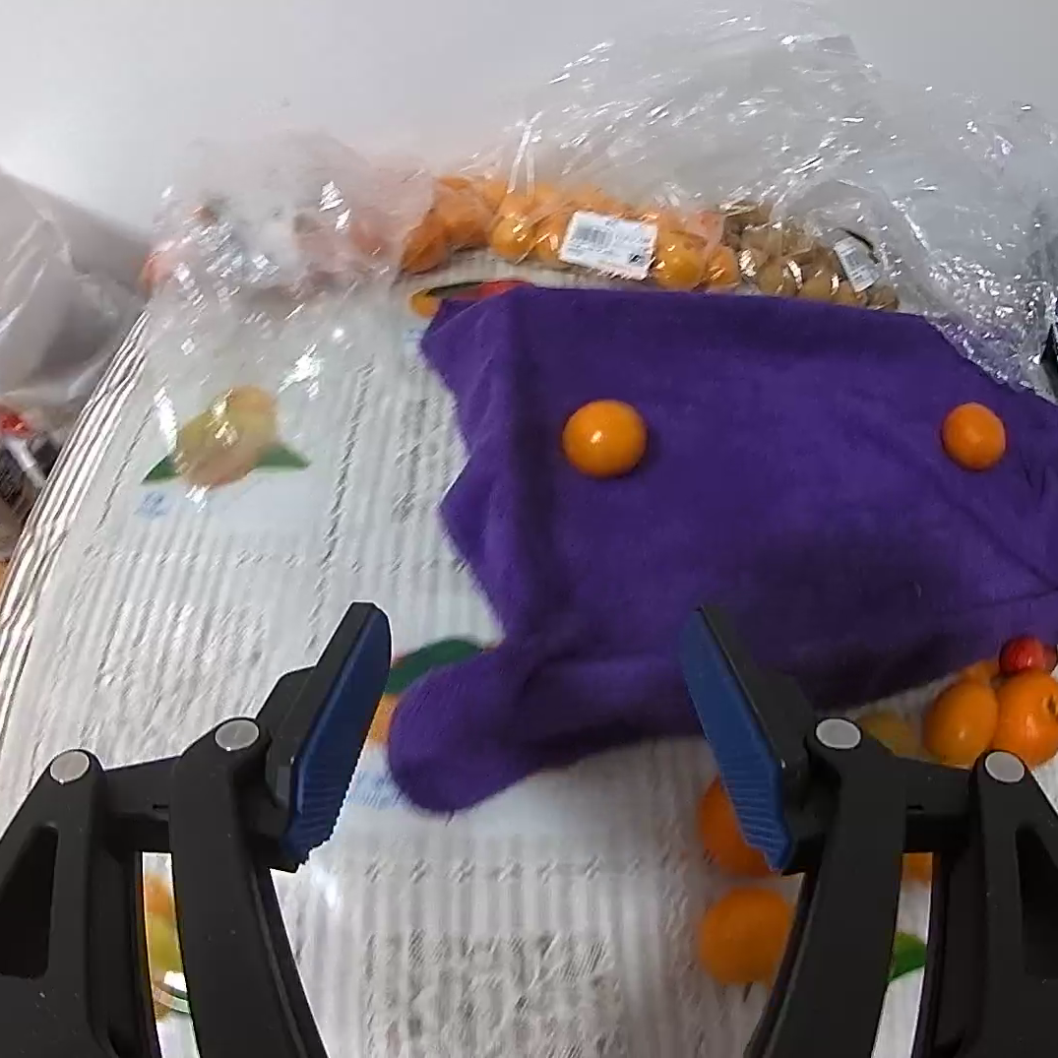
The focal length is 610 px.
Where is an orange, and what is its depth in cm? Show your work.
Pixel: (603, 433)
Endpoints: (562, 438), (646, 438)
Size in the image = 646 − 562 = 84 px
Actual size ≈ 3.6 cm
Depth = focal length × actual size / size in the image = 610 × 3.6 / 84 = 26.1 cm
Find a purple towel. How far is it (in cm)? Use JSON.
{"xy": [794, 491], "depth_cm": 26.7}
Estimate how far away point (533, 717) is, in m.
0.169
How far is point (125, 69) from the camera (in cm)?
33.1
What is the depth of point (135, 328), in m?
0.341
